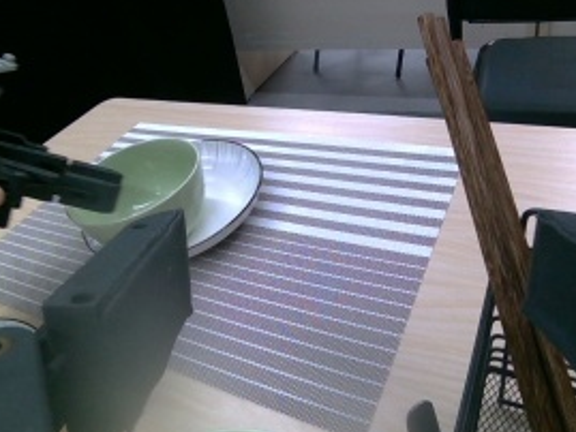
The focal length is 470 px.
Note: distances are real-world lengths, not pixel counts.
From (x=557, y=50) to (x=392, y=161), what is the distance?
0.783m

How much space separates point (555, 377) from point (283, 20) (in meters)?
1.777

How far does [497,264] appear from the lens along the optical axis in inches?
6.80

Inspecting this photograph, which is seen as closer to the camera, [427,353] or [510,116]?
[427,353]

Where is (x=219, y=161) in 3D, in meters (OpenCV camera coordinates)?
(-0.074, -0.060, 0.513)

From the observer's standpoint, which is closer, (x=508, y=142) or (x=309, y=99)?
(x=508, y=142)

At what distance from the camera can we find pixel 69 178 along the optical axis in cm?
34.3

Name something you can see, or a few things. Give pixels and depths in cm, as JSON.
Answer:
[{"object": "chopsticks", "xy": [493, 229], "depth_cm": 17.4}]

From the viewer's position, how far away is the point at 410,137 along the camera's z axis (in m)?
0.489

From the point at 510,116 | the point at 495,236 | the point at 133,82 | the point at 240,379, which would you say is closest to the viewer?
the point at 495,236

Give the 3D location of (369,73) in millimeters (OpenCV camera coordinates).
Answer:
(365, -635, 2041)

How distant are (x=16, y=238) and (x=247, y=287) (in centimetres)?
29.8

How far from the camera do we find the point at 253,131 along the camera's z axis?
0.575 meters

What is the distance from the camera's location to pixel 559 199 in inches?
14.78

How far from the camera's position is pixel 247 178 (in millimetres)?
476

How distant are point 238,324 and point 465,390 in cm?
23.0

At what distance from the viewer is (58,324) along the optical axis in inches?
2.68

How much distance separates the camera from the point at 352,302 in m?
0.351
